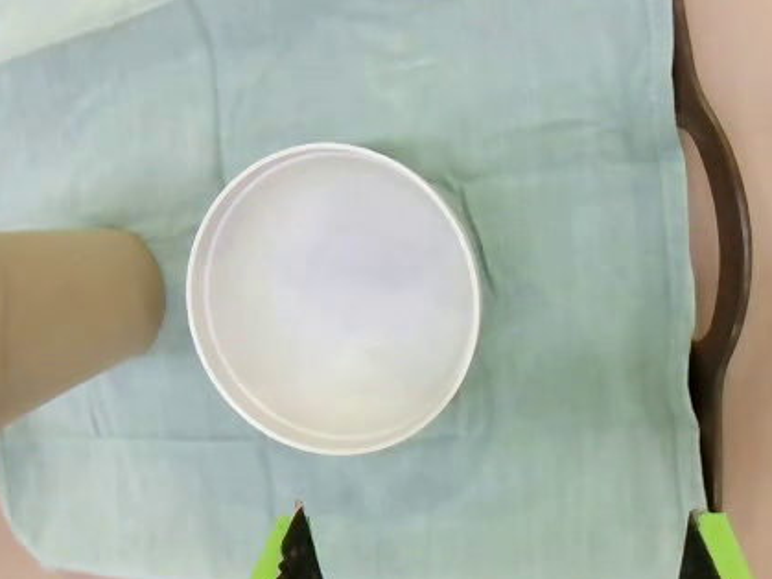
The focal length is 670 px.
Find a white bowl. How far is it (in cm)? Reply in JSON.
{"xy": [338, 297], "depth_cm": 27.8}
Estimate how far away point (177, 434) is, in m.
0.31
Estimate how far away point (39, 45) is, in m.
0.27
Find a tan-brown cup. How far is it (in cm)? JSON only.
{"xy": [13, 345], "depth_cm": 19.2}
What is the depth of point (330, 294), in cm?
27.8
